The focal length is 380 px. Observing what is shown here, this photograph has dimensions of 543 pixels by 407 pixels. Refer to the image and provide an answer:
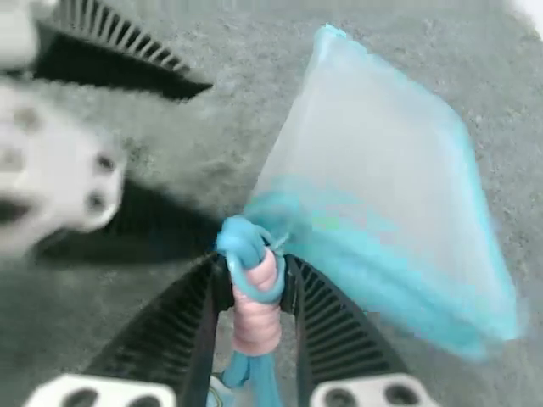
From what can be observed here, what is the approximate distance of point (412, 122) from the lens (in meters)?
0.300

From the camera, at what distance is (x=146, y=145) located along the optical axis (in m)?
0.248

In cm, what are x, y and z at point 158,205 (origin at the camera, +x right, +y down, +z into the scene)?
(-3.6, 0.1, 11.4)

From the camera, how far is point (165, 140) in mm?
251

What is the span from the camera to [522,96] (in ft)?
1.188

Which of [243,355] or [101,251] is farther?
[243,355]

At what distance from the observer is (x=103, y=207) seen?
0.098 meters

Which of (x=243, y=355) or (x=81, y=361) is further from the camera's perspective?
(x=81, y=361)

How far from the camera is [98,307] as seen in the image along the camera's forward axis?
0.703 ft

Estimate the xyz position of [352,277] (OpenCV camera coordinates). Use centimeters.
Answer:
(4.1, 4.2, 21.6)

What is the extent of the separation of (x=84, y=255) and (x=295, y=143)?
18.5 cm

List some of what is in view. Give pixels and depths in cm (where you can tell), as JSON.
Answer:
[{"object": "pouch", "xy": [383, 213], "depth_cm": 24.3}, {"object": "pink-and-blue pull cord", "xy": [255, 310]}]

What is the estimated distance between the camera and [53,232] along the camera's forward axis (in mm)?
90

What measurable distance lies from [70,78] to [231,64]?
173 mm

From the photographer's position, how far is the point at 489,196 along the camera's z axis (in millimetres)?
309

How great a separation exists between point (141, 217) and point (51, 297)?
144 millimetres

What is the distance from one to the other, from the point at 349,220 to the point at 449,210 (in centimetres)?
8.1

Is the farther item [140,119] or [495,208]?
[495,208]
